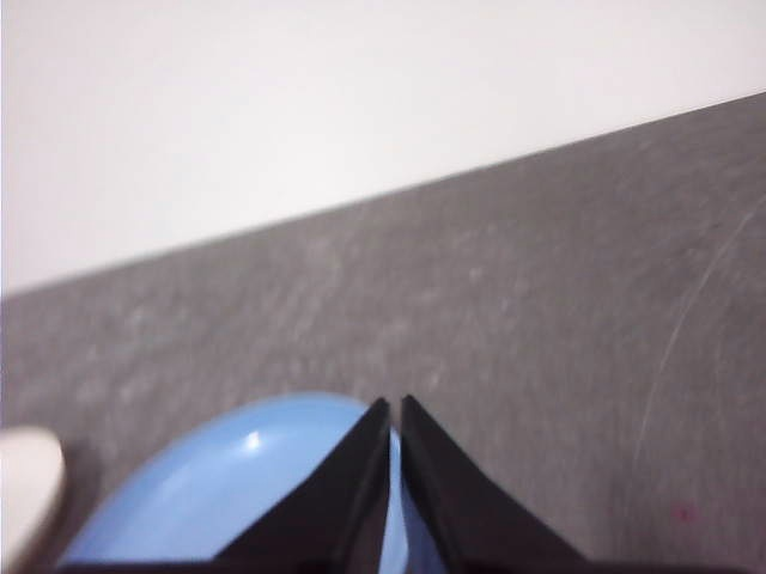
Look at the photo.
[request] Work out how much the end effector should move sideways and vertically to point at the white plate @ <26, 484>.
[reply] Move 264 mm to the left and 203 mm down to align with the white plate @ <26, 484>.
[request] Work out how much the end effector should move sideways and vertically to point at the blue plate @ <228, 490>.
[reply] Move 99 mm to the left and 160 mm down to align with the blue plate @ <228, 490>.
[request] Along the viewing direction, how far away is the blue plate @ <228, 490>?
[reply] Around 324 mm.
[request] How far must you still advance to be level with the white plate @ <26, 484>?
[reply] That'd be 207 mm.
